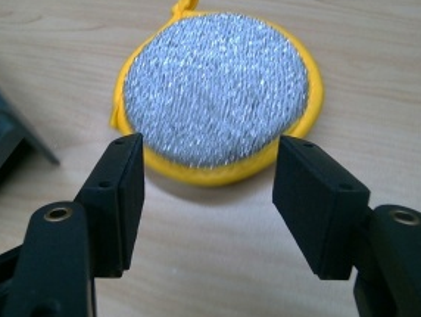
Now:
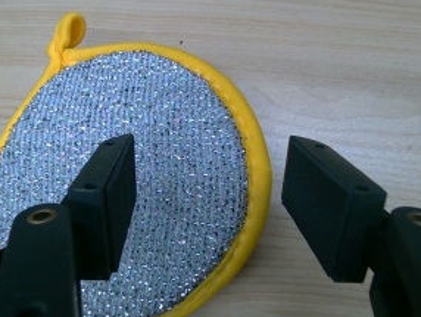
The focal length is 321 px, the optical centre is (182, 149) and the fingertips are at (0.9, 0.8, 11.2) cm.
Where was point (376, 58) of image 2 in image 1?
[399, 49]
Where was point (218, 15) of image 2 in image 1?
[286, 14]
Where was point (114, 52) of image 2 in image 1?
[222, 12]
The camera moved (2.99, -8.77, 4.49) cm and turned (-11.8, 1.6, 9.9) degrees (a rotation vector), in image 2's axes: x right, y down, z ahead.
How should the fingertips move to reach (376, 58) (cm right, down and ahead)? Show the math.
Match in image 1: (399, 49)
Lens distortion: small
Corrected for the turn = (399, 49) rotated by (11.8, -1.6, -9.9) degrees = (380, -67)
Shift in y = -67 - 58 = -125 px
Pixels from centre = -67 - 149 = -216 px
Depth = (focal length * move down - pixels from centre * move ahead) / shift = (321 * (-8.77) - (-216) * 4.49) / (-125) = (-2815.17 - (-969.84)) / (-125) = -1845.33 / (-125) = 14.8 cm
Right of the camera = (x - centre x) * depth / focal length = (376 - 182) * 14.8 / 321 = 8.9 cm
Down from the camera = (y - centre y) * depth / focal length = (58 - 149) * 14.8 / 321 = -4.2 cm
From the fingertips = (right, down, depth) - fingertips = (8.9, -4.2, 14.8) - (0.9, 0.8, 11.2) = (8.0, -5.0, 3.6) cm
Between the fingers? no
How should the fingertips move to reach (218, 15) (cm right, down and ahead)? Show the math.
Match in image 1: (286, 14)
Lens distortion: small
Corrected for the turn = (286, 14) rotated by (11.8, -1.6, -9.9) degrees = (255, -89)
Shift in y = -89 - 15 = -104 px
Pixels from centre = -89 - 149 = -238 px
Depth = (focal length * move down - pixels from centre * move ahead) / shift = (321 * (-8.77) - (-238) * 4.49) / (-104) = (-2815.17 - (-1068.62)) / (-104) = -1746.55 / (-104) = 16.8 cm
Right of the camera = (x - centre x) * depth / focal length = (218 - 182) * 16.8 / 321 = 1.9 cm
Down from the camera = (y - centre y) * depth / focal length = (15 - 149) * 16.8 / 321 = -7.0 cm
From the fingertips = (right, down, depth) - fingertips = (1.9, -7.0, 16.8) - (0.9, 0.8, 11.2) = (1.0, -7.8, 5.6) cm
Between the fingers? no
